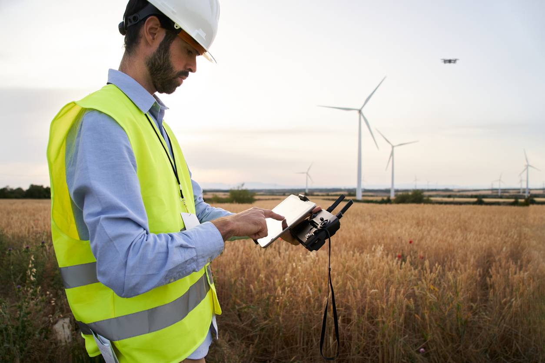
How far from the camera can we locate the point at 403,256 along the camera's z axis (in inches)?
255

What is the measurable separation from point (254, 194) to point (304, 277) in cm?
2936

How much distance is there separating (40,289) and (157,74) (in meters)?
4.45

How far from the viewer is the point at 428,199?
40.8 meters

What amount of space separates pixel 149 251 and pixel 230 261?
12.8ft

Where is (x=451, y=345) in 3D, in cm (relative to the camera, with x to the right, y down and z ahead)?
(161, 148, 314)

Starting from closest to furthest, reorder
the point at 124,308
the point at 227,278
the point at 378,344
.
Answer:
1. the point at 124,308
2. the point at 378,344
3. the point at 227,278

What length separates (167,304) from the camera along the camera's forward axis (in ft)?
4.84

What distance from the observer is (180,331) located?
1.51m

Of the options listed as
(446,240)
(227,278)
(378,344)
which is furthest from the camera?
(446,240)

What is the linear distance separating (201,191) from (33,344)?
7.57 feet

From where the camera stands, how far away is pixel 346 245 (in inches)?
270

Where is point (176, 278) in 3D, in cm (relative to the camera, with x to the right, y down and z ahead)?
(-36, 36, 131)

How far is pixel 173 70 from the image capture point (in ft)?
5.24

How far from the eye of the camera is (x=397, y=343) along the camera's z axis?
9.80ft

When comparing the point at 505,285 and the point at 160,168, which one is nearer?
the point at 160,168

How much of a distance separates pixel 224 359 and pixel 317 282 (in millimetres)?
1342

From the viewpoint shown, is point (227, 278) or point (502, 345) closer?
point (502, 345)

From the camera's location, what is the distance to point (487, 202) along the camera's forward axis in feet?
124

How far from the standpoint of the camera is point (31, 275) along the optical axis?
395 cm

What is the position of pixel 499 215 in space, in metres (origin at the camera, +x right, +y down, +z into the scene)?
(10.70, 1.61, 16.47)

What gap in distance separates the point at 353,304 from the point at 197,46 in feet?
9.06

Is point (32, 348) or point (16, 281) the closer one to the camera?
point (32, 348)
